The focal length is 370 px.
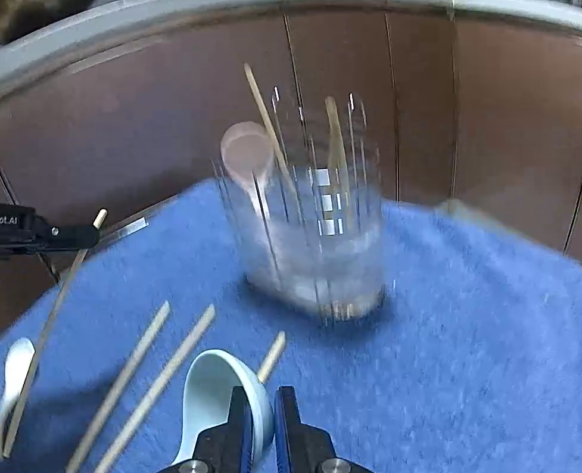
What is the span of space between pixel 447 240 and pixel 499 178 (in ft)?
2.664

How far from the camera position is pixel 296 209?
0.280 meters

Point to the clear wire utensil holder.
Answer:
(315, 242)

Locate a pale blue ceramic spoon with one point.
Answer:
(220, 385)

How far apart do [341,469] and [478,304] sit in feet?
0.935

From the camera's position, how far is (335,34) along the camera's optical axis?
706 mm

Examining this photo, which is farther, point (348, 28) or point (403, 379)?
point (348, 28)

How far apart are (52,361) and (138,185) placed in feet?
1.217

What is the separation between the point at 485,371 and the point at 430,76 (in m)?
0.909

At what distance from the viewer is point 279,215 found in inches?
11.36

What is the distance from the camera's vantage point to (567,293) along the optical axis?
293mm

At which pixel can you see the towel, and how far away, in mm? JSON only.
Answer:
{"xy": [476, 367], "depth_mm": 247}

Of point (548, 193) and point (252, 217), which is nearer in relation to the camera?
point (252, 217)

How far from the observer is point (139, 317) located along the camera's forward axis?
34.3 cm

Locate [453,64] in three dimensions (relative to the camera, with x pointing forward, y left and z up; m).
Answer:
(0.955, -0.495, 0.544)

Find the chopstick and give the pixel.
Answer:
(47,332)

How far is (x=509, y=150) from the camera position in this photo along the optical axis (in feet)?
3.072

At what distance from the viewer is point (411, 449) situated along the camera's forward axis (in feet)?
0.662

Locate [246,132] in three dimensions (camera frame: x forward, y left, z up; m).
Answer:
(0.316, 0.038, 0.093)

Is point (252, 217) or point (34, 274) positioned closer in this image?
point (252, 217)

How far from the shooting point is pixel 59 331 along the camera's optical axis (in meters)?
0.339

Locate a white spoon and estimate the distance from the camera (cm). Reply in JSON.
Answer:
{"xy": [11, 397], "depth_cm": 25.3}
